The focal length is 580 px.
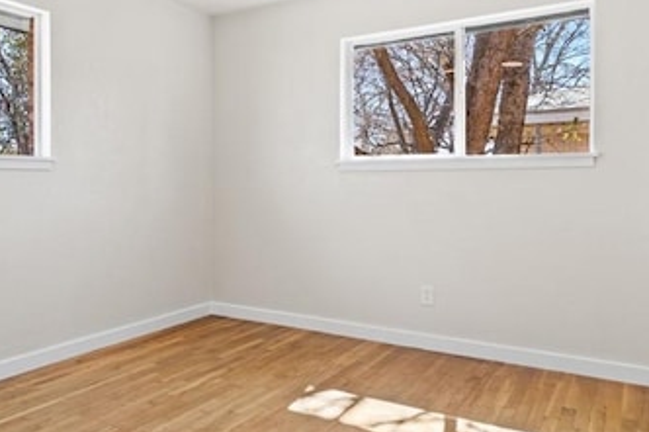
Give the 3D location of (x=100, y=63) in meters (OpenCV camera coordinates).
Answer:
(-1.53, -1.05, 3.73)

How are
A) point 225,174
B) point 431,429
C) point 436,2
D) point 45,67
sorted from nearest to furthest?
point 431,429, point 45,67, point 436,2, point 225,174

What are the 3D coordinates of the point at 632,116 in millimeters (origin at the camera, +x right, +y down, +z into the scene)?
(1678, -568, 3630)

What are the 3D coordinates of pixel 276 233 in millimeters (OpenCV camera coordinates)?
(-409, 138, 4667)

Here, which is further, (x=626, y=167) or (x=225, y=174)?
(x=225, y=174)

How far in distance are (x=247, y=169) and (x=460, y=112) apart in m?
1.69

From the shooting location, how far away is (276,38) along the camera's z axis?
460cm

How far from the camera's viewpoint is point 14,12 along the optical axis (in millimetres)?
3175

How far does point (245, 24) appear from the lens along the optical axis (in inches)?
186

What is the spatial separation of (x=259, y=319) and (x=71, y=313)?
163 centimetres

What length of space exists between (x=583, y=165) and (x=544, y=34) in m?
0.86

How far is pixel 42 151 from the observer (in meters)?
3.35

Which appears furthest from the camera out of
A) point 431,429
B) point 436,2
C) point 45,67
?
point 436,2

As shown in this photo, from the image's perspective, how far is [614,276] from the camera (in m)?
3.70

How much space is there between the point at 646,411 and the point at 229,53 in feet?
12.0

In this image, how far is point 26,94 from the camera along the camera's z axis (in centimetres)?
330

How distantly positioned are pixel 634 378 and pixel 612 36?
6.35ft

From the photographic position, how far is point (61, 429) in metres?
2.50

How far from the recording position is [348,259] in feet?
14.5

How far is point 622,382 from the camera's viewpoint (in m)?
3.67

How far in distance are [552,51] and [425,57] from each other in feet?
2.57

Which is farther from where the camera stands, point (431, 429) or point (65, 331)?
point (65, 331)
